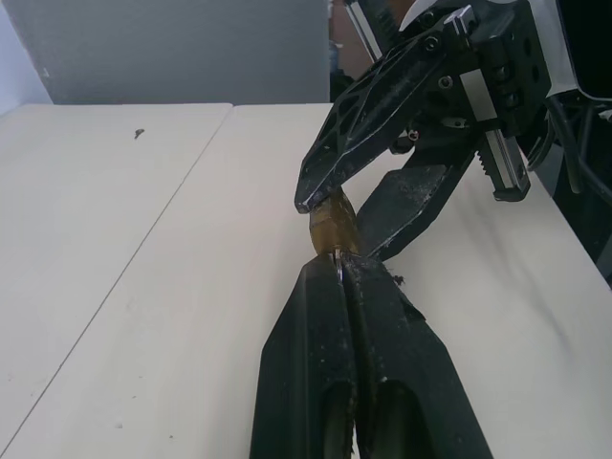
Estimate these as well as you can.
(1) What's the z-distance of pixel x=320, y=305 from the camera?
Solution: About 69 mm.
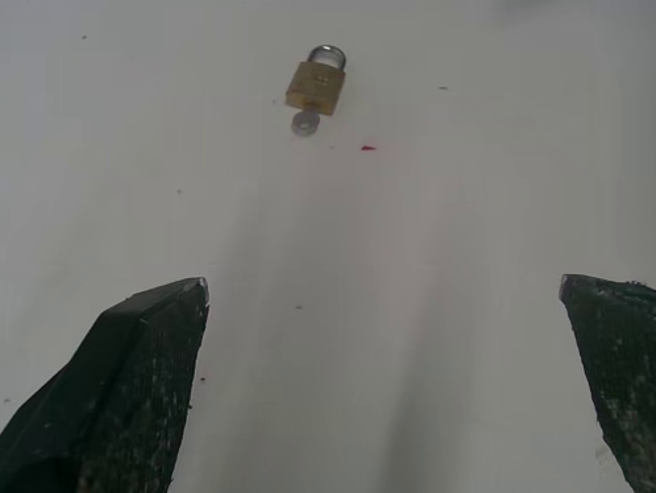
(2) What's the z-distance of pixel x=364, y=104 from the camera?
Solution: About 240 mm.
